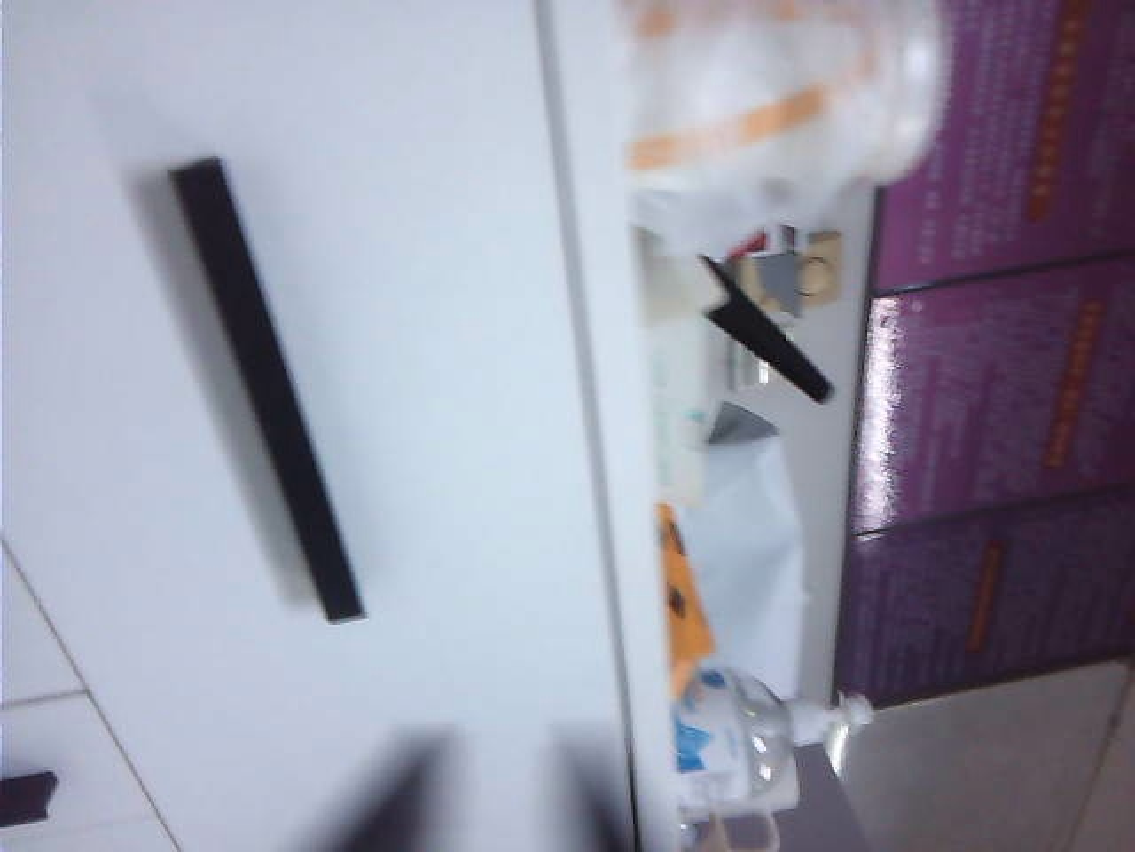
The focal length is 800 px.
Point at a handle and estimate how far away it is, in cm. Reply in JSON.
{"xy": [266, 391], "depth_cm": 23.3}
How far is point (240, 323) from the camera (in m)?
0.222
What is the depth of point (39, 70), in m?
0.197
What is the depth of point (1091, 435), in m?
1.208
